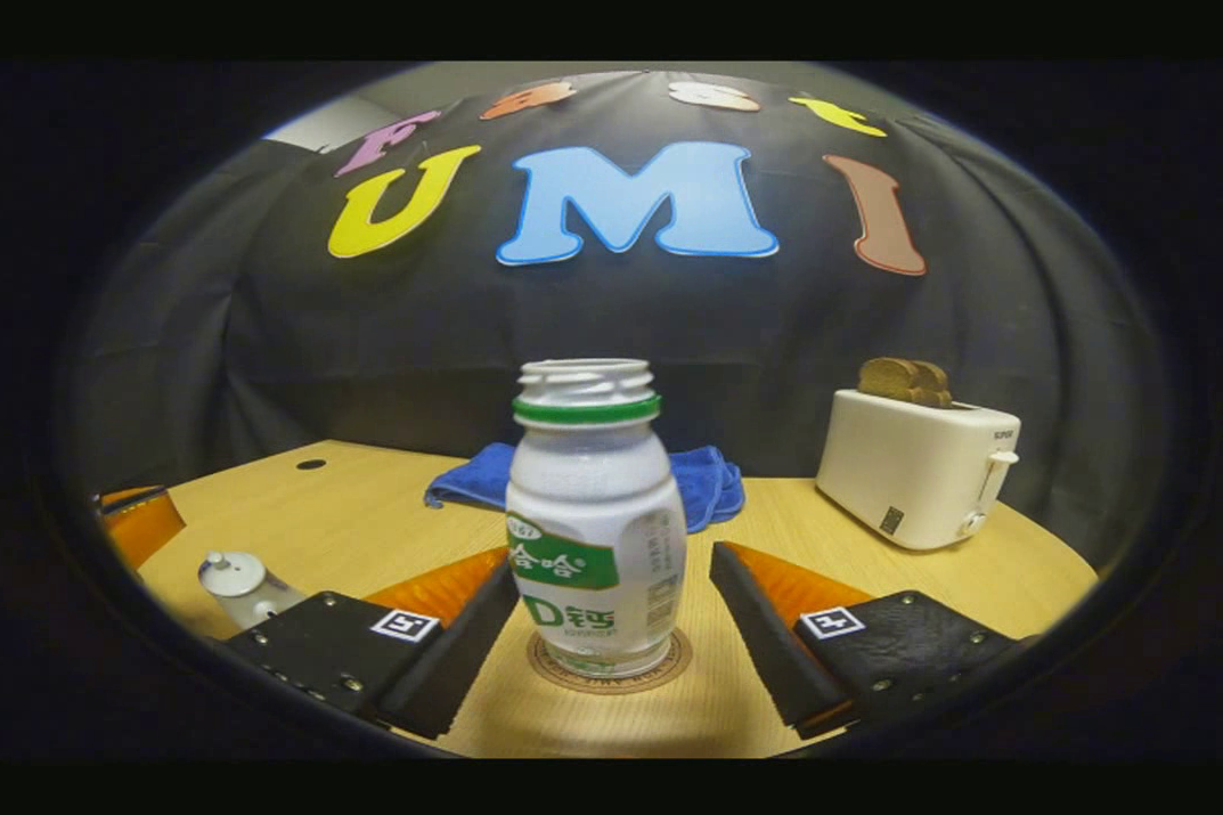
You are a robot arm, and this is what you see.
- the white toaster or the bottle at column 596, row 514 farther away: white toaster
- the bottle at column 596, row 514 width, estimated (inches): 2
